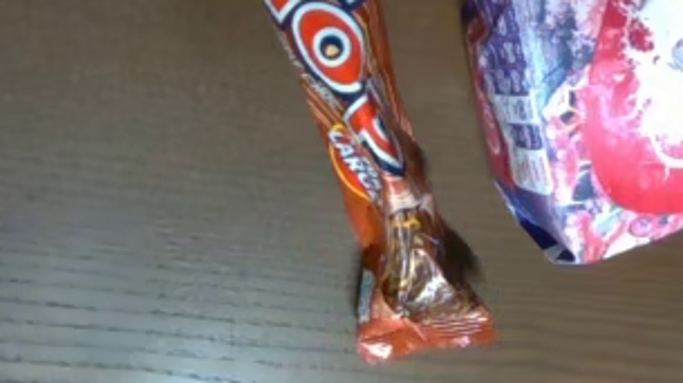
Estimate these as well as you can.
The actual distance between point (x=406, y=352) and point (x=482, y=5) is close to 5.6 inches.
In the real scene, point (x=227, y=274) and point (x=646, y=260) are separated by 7.1 inches, point to point.
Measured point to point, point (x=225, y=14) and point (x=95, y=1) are 1.6 inches apart.
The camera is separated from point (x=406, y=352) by 11.7 inches.
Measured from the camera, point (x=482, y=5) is 9.3 inches away.
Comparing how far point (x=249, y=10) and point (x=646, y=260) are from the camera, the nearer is point (x=249, y=10).
